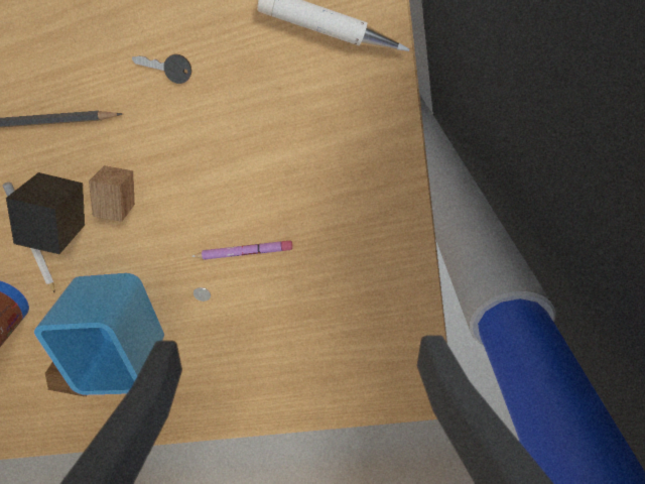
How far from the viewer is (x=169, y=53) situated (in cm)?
35.2

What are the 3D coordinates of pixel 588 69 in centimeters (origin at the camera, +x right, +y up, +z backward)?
(22.4, 14.7, -38.5)

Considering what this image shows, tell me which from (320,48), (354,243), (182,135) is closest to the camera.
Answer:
(320,48)

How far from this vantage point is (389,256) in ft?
1.541

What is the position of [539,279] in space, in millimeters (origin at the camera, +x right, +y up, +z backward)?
(292, -51, -609)

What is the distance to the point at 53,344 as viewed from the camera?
44.9 centimetres

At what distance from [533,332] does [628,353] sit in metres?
0.076

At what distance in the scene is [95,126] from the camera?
0.387 meters

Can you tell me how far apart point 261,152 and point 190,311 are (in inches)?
9.11

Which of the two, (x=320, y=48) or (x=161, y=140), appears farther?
(x=161, y=140)

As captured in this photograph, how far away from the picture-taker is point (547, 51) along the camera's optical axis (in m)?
0.452

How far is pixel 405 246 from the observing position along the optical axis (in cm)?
46.2

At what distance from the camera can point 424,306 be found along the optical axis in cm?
50.9

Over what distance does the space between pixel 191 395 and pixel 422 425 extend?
1.189 feet

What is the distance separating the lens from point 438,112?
1109 millimetres

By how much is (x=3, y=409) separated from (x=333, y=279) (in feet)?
1.940
